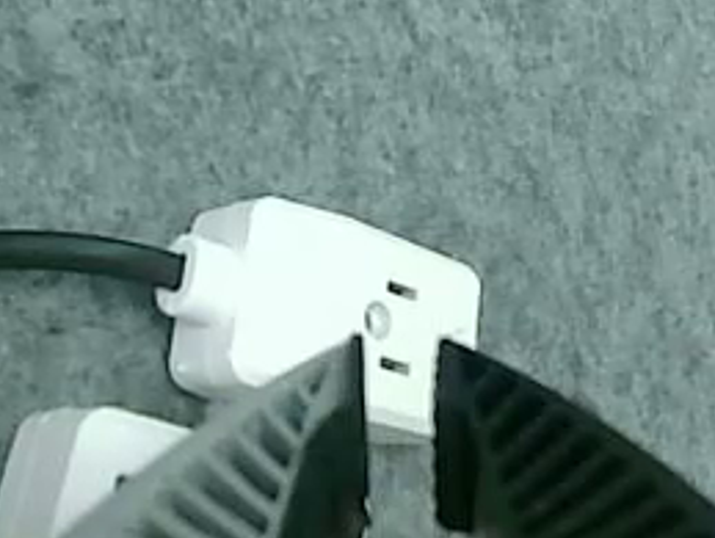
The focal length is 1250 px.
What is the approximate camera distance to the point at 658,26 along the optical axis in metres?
0.249

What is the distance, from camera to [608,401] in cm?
24.0

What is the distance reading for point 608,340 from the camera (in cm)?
23.9

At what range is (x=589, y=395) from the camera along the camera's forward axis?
235mm

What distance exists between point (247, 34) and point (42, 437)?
60 mm

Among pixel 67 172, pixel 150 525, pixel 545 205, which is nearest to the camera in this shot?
pixel 150 525

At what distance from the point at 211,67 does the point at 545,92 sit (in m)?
0.077

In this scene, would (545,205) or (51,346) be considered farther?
(545,205)

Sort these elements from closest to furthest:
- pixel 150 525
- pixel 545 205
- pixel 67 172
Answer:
pixel 150 525 < pixel 67 172 < pixel 545 205

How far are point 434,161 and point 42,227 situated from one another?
71mm

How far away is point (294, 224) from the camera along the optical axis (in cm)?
15.3

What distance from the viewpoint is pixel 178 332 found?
0.155 meters

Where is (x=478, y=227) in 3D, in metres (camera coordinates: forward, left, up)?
(0.208, -0.020, 0.007)

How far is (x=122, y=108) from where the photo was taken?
155 millimetres

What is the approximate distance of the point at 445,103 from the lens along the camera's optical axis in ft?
0.656

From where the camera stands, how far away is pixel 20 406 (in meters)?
0.148

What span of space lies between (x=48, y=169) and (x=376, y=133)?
0.056 m

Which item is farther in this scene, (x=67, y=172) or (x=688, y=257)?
(x=688, y=257)

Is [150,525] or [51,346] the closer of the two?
[150,525]

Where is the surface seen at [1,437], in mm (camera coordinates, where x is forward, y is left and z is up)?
(147, 39, -18)

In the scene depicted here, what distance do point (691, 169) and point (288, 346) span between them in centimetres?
13.7

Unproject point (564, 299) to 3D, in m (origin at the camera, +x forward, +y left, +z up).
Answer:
(0.228, -0.038, -0.006)

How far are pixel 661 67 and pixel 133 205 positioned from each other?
0.133 meters
